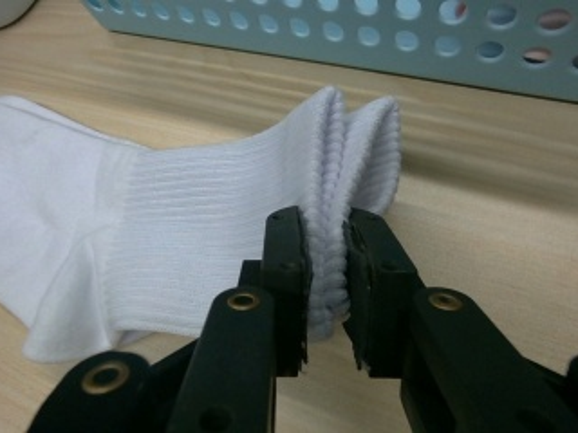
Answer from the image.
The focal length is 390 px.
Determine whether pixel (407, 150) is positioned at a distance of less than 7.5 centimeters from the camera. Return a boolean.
false

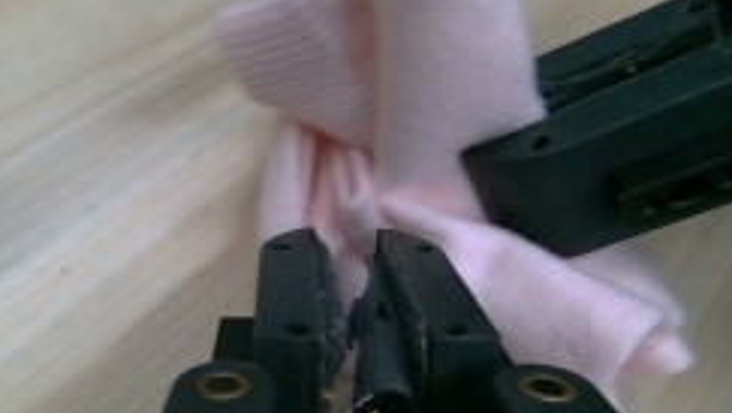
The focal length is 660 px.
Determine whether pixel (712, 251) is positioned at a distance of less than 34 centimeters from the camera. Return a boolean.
true

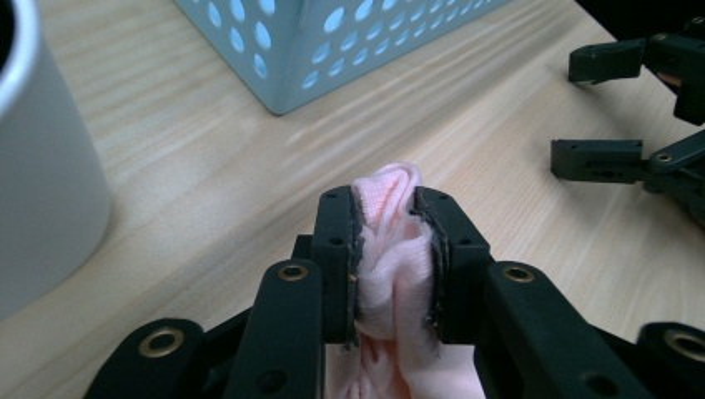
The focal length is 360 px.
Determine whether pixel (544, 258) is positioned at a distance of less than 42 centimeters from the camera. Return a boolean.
true

